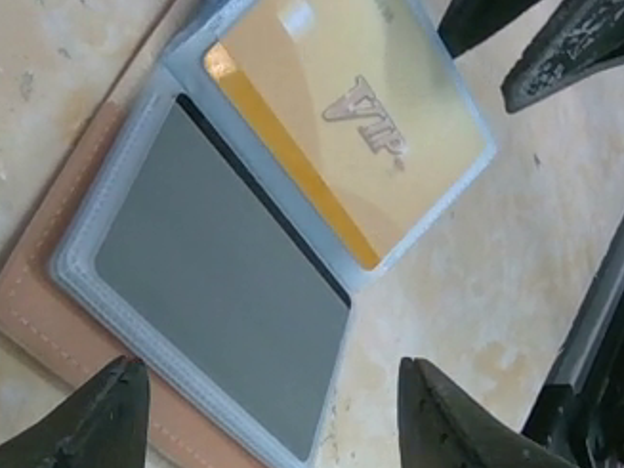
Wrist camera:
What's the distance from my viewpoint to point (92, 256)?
16.4 cm
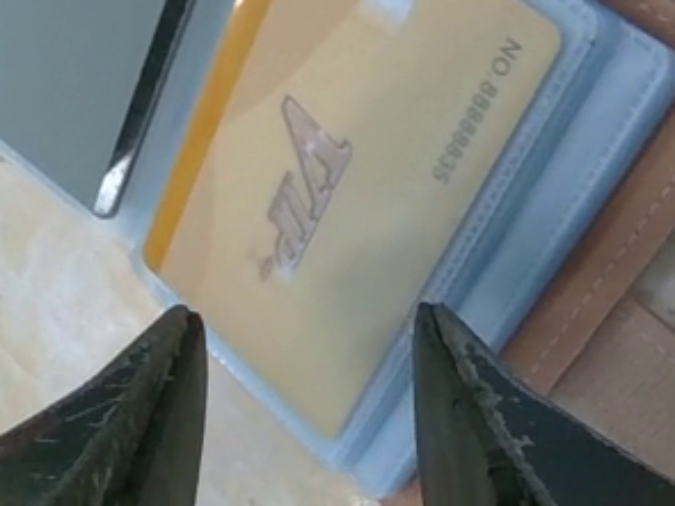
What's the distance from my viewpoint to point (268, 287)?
17.6 cm
